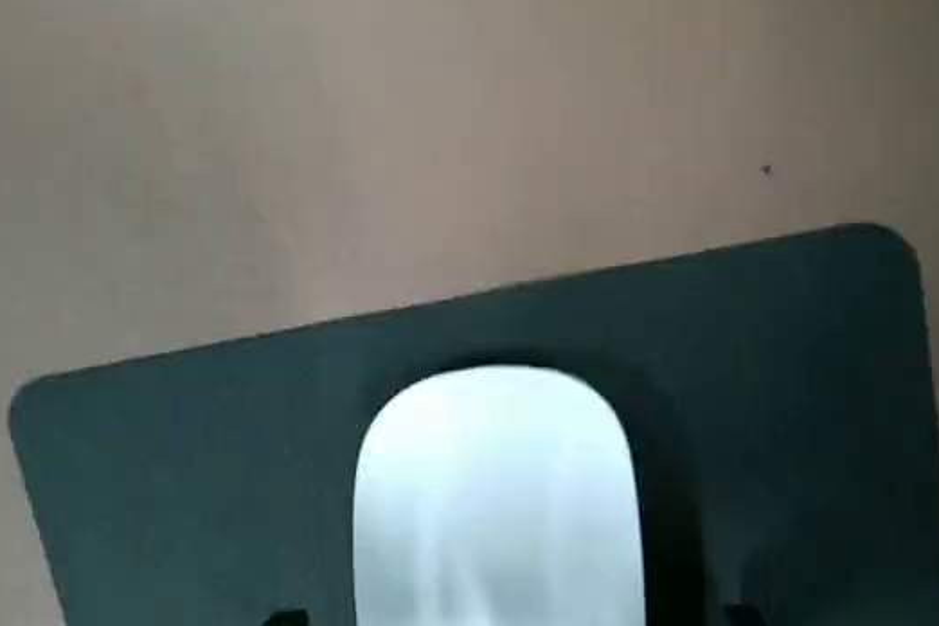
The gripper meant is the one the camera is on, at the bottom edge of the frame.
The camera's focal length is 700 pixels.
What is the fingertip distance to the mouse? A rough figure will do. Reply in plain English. It's 2 cm.
